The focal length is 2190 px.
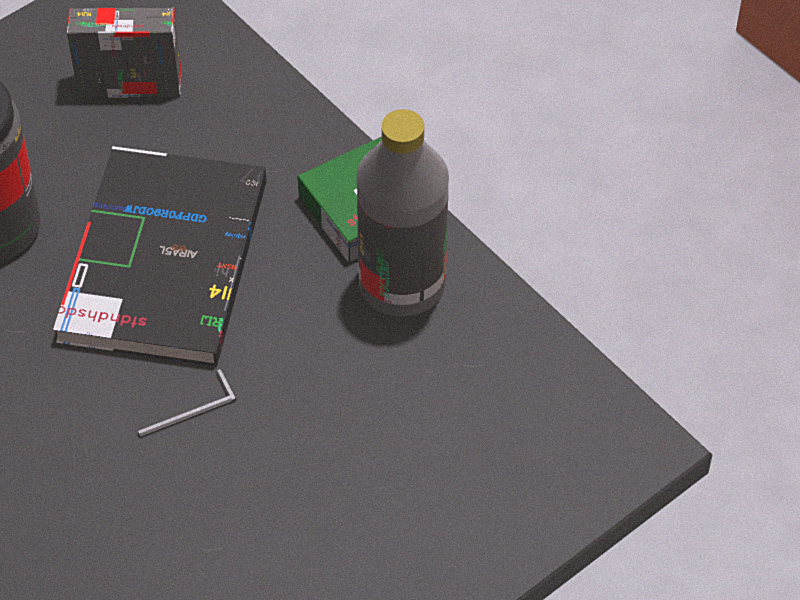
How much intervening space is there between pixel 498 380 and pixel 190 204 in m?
0.281

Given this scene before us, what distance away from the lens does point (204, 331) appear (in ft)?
5.334

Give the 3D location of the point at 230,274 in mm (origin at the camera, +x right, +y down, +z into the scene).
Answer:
(-128, -19, 1657)

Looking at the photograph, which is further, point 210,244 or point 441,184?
point 210,244

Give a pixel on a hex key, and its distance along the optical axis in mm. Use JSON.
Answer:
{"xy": [197, 410], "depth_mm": 1601}

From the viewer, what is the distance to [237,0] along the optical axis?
9.217 feet

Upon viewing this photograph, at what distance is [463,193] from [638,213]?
0.210 metres

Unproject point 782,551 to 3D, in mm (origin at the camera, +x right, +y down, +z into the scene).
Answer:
(408, 268, 2336)

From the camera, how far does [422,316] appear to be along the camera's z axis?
5.435 ft

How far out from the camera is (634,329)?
250.6cm

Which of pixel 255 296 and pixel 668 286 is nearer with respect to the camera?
pixel 255 296

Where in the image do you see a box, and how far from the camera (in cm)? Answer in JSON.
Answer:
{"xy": [124, 52], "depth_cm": 174.1}

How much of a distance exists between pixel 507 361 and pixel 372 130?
1.085 metres

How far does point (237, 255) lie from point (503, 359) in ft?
0.716

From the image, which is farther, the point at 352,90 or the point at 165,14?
the point at 352,90

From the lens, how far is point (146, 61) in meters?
1.750

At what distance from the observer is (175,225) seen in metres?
1.685

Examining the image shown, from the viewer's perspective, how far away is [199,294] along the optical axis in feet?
5.400

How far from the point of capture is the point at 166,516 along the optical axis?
1553 millimetres
